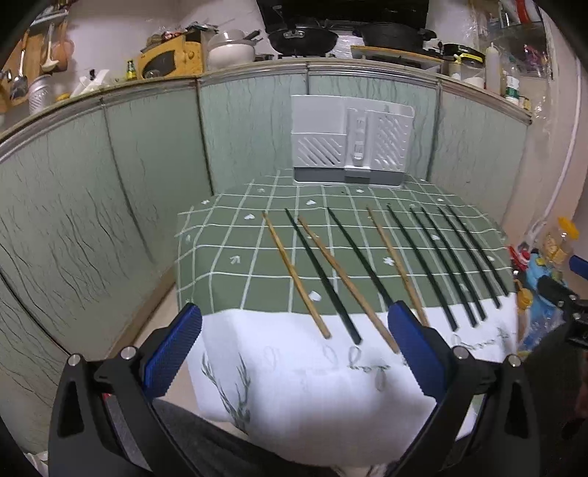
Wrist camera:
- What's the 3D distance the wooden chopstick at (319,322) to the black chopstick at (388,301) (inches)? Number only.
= 3.1
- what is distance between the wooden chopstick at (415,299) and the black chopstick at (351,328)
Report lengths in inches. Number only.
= 3.2
